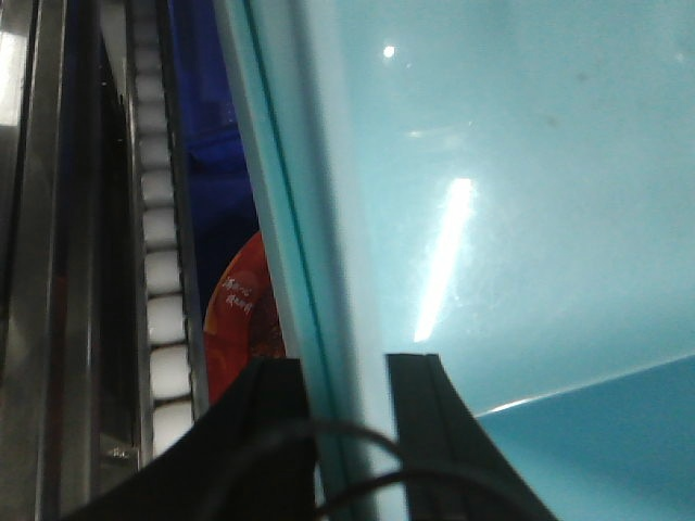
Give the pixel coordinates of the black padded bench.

not in the image

